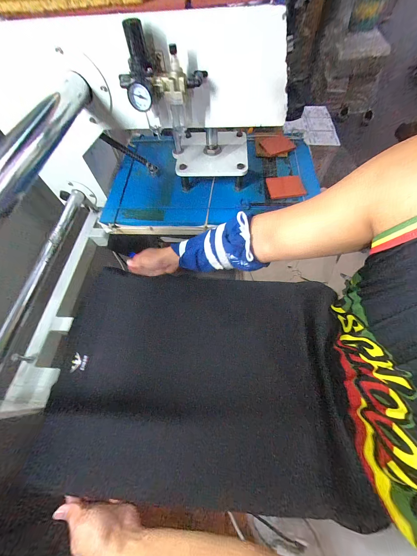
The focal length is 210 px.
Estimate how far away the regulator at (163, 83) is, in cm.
36.9
